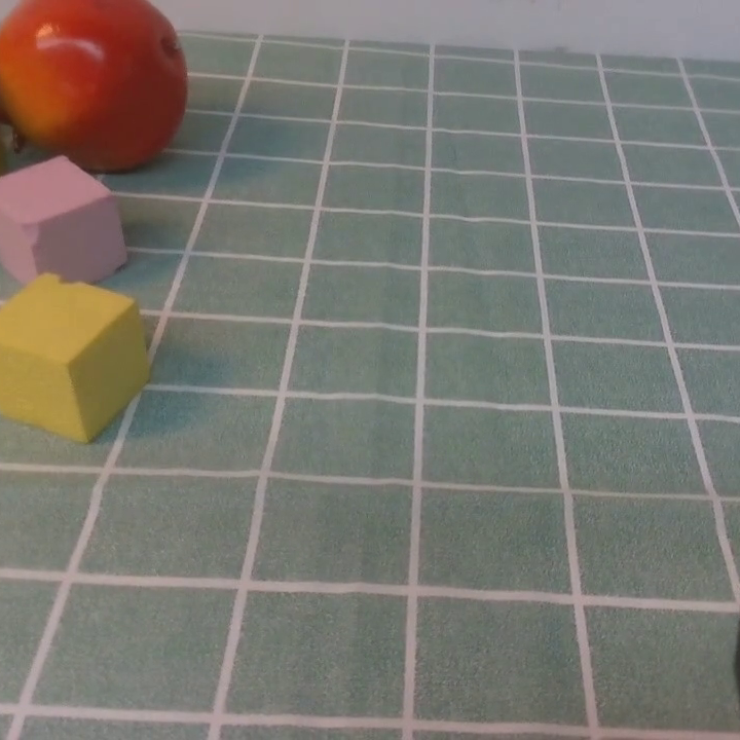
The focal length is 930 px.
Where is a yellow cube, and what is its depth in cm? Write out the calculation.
Position in the image: (58, 342)
Edges: (37, 425), (86, 283)
Size in the image = √((86 − 37)² + (425 − 283)²) = 150 px
Physical size ≈ 4.8 cm
Distance = focal length × physical size ÷ size in the image = 930 × 4.8 ÷ 150 = 29.8 cm
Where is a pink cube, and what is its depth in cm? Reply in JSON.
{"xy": [48, 204], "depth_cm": 33.8}
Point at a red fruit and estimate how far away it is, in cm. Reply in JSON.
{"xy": [89, 70], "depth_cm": 37.0}
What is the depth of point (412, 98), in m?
0.493
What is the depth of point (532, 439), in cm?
31.5
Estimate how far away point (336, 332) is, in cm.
35.0
